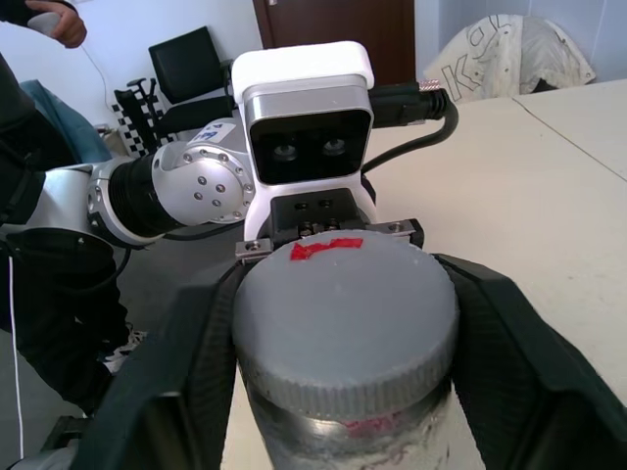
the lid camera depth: 75 mm
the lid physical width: 45 mm
